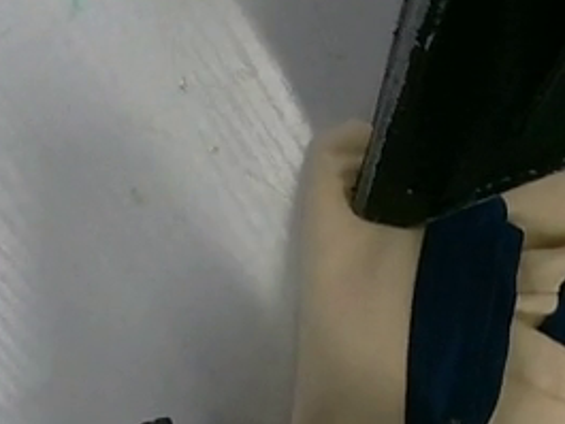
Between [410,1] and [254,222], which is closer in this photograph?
[410,1]

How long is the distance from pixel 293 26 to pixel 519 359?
0.261ft

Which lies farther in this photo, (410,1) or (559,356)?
(559,356)

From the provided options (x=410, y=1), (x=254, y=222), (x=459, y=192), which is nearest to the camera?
(x=410, y=1)

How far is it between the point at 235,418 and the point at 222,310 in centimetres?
2.4

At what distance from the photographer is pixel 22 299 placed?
16.6 centimetres

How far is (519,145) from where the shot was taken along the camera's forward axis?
0.141 meters

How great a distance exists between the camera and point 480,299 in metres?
0.160

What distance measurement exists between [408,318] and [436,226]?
19mm

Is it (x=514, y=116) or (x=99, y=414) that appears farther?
(x=99, y=414)

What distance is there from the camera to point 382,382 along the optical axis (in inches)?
5.94

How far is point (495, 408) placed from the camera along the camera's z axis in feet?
0.523

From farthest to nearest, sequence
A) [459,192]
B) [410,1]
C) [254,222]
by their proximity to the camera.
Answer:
[254,222]
[459,192]
[410,1]

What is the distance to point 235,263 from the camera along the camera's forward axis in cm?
17.2

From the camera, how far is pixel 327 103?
0.566 feet

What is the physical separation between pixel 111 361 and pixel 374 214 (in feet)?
0.200

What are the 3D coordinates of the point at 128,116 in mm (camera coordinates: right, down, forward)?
(-30, -18, 166)

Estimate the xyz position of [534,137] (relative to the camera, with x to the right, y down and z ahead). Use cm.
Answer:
(4.2, -1.2, 13.9)

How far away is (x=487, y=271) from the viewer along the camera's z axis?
16.1 centimetres

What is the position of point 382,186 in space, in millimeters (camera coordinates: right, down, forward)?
(18, -4, 154)

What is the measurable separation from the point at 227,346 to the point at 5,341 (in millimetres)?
44

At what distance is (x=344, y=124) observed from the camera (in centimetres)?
17.3
